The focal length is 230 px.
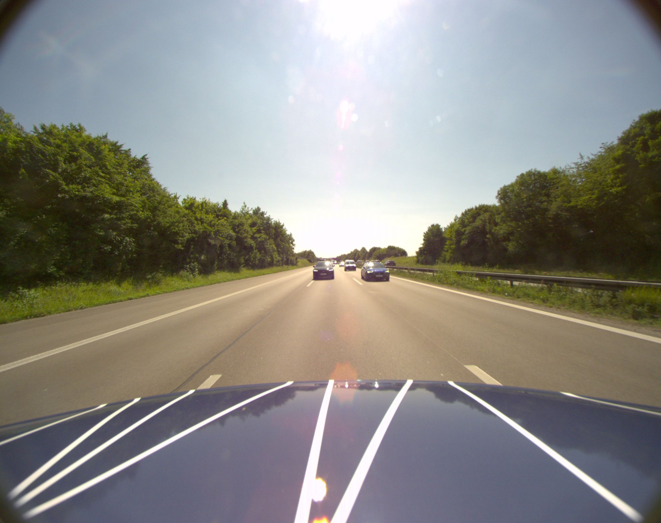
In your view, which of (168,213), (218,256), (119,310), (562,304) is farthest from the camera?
(218,256)

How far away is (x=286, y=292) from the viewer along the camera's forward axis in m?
13.2

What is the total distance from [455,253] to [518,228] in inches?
991

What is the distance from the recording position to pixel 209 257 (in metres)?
25.3

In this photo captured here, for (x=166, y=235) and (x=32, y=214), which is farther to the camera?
(x=166, y=235)

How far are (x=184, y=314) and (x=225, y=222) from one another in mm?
25265

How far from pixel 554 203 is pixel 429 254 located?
44523mm

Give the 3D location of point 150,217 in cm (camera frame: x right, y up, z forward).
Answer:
(-1329, 336, 1698)

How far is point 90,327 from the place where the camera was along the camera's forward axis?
6.71 m

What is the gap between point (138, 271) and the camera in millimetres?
17020

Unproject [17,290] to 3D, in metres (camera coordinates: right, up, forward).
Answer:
(-13.74, -1.16, 10.16)

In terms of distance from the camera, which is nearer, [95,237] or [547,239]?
[95,237]

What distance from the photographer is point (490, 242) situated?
1638 inches

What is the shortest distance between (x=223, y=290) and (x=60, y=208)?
8962 millimetres

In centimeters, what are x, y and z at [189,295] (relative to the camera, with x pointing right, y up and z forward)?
(-829, -179, 1347)

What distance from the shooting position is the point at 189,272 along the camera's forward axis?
71.6ft

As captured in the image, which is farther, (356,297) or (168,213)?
(168,213)

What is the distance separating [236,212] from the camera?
35.8 m

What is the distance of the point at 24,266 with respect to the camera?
33.9 ft

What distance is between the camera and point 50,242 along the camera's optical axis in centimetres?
1124

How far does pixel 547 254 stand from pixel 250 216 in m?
49.4

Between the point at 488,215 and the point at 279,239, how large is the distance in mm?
48834

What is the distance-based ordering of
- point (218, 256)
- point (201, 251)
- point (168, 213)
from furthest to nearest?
point (218, 256) → point (201, 251) → point (168, 213)
